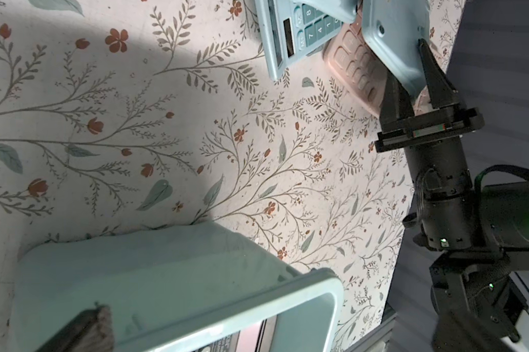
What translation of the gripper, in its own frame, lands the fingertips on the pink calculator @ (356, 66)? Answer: right: 4.2 in / down: 1.3 in / forward: 13.4 in
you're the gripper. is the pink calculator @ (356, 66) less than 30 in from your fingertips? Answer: yes
